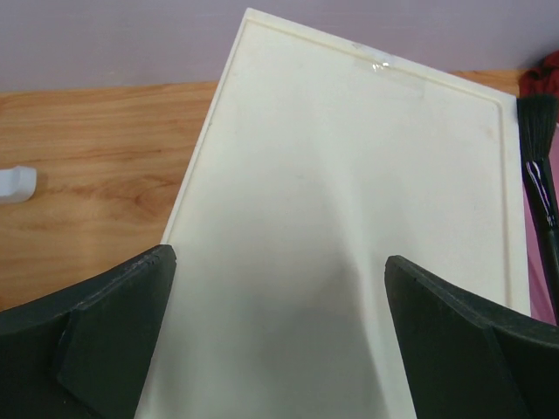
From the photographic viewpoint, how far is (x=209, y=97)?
47.3 cm

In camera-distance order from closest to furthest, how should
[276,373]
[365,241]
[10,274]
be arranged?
[276,373] → [365,241] → [10,274]

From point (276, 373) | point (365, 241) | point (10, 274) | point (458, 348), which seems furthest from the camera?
point (10, 274)

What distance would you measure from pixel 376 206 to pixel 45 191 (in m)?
0.36

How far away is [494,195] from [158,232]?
0.32 meters

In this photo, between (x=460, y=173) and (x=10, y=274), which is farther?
(x=10, y=274)

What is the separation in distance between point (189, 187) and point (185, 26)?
0.30 meters

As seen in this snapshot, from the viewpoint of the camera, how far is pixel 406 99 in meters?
0.20

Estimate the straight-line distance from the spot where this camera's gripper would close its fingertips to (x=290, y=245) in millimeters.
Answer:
19

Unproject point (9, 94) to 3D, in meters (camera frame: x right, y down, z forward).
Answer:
(-0.304, -0.129, 0.419)

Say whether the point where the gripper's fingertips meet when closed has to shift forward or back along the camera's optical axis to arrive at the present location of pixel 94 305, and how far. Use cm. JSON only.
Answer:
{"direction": "back", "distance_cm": 6.0}

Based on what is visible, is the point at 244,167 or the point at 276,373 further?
the point at 244,167

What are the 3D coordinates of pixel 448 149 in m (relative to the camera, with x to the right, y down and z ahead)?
(0.087, -0.031, 0.194)

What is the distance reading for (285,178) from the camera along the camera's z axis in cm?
17.6

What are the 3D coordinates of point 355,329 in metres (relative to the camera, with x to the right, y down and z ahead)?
(0.033, 0.051, 0.160)

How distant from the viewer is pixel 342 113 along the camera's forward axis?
191 mm

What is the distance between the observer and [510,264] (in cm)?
17.9

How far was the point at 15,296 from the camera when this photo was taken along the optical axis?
0.35 meters

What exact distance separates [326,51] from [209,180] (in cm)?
9.7

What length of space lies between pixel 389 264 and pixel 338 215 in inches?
1.54

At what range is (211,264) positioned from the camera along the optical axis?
157 millimetres

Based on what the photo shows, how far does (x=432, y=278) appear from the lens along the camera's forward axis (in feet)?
0.38

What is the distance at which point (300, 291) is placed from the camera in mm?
161

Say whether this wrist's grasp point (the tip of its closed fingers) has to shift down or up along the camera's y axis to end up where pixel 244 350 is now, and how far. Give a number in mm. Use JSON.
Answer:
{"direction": "down", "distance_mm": 36}

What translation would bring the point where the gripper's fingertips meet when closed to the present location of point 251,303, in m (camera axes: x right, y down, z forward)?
(-0.010, 0.019, 0.007)

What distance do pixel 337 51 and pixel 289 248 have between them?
0.365 feet
